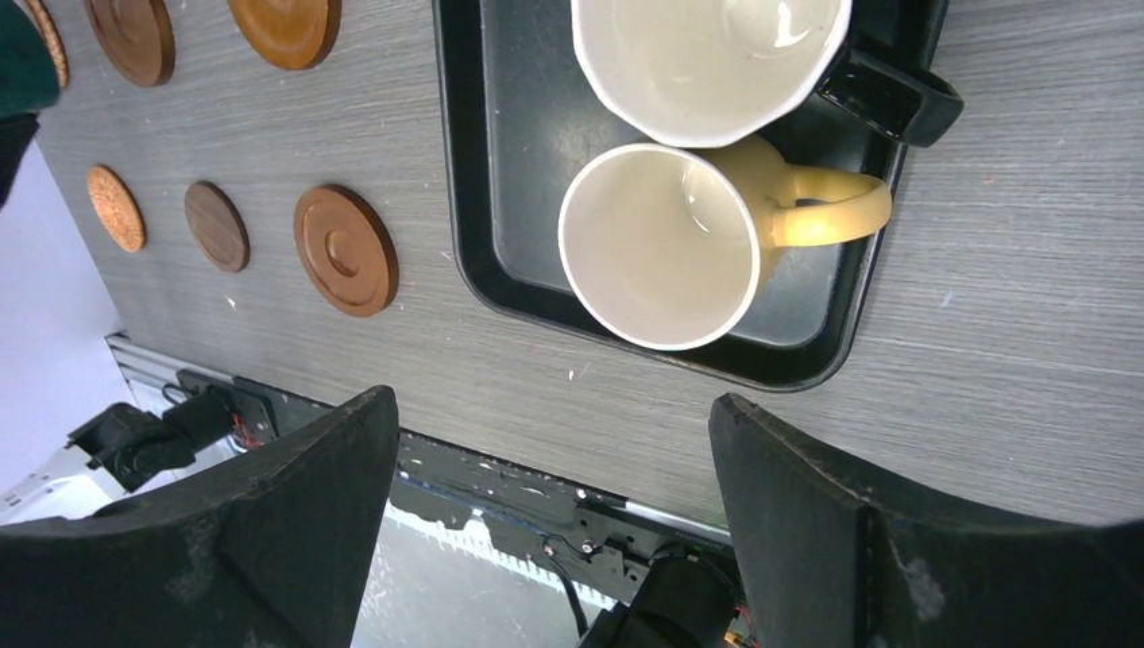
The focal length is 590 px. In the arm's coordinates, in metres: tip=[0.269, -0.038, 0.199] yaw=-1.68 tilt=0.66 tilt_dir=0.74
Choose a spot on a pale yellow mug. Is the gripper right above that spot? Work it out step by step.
Pale yellow mug: pixel (680, 219)
Where the gripper would land: (741, 230)
Offset right in the image ≈ -0.027 m
Offset up in the image ≈ 0.005 m
Image right, in the arm's axes = (cos(yaw), sin(yaw)) = (cos(-1.68), sin(-1.68)) = (-0.109, -0.994)
Image up, in the arm's axes = (-sin(yaw), cos(yaw)) = (0.994, -0.109)
Move = offset right × image right + offset up × image up = -0.027 × (-0.109, -0.994) + 0.005 × (0.994, -0.109) = (0.008, 0.026) m
Goal = tip + move = (0.269, -0.038) + (0.008, 0.026) = (0.277, -0.012) m
Length of the move = √(0.008² + 0.026²) = 0.027 m
Lined up (within 0.02 m)? 0.027 ≥ 0.02, so no
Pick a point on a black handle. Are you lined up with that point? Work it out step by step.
Black handle: pixel (892, 93)
Where the gripper would land: (741, 230)
Offset right in the image ≈ 0.058 m
Offset up in the image ≈ 0.071 m
Image right, in the arm's axes = (cos(yaw), sin(yaw)) = (cos(-1.68), sin(-1.68)) = (-0.109, -0.994)
Image up, in the arm's axes = (-sin(yaw), cos(yaw)) = (0.994, -0.109)
Move = offset right × image right + offset up × image up = 0.058 × (-0.109, -0.994) + 0.071 × (0.994, -0.109) = (0.064, -0.065) m
Goal = tip + move = (0.269, -0.038) + (0.064, -0.065) = (0.333, -0.103) m
Length of the move = √(0.064² + (-0.065)²) = 0.091 m
Lined up (within 0.02 m)? 0.091 ≥ 0.02, so no
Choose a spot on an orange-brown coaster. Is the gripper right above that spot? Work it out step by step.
Orange-brown coaster: pixel (347, 255)
Where the gripper would land: (741, 230)
Offset right in the image ≈ -0.313 m
Offset up in the image ≈ -0.071 m
Image right, in the arm's axes = (cos(yaw), sin(yaw)) = (cos(-1.68), sin(-1.68)) = (-0.109, -0.994)
Image up, in the arm's axes = (-sin(yaw), cos(yaw)) = (0.994, -0.109)
Move = offset right × image right + offset up × image up = -0.313 × (-0.109, -0.994) + (-0.071) × (0.994, -0.109) = (-0.036, 0.319) m
Goal = tip + move = (0.269, -0.038) + (-0.036, 0.319) = (0.233, 0.281) m
Length of the move = √((-0.036)² + 0.319²) = 0.321 m
Lined up (within 0.02 m)? 0.321 ≥ 0.02, so no
